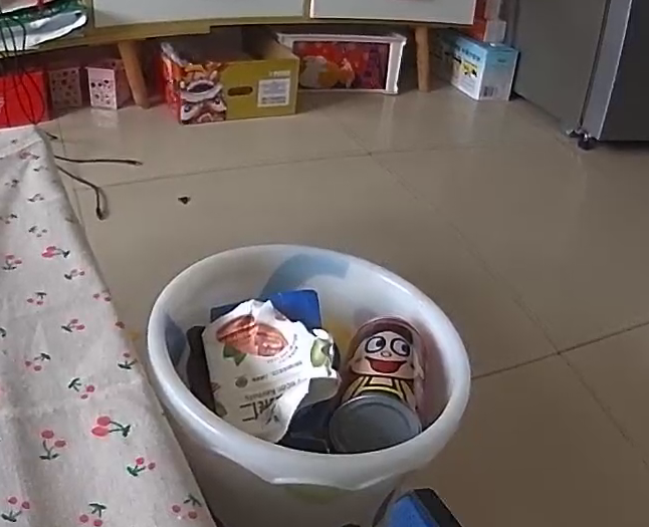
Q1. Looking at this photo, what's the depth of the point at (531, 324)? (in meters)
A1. The camera is 0.902 meters from the point at (531, 324).

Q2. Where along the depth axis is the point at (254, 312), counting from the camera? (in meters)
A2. Close to 0.361 meters.

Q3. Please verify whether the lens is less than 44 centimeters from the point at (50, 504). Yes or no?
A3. yes

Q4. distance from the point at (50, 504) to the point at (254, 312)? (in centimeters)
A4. About 16.7 centimeters, straight-line.

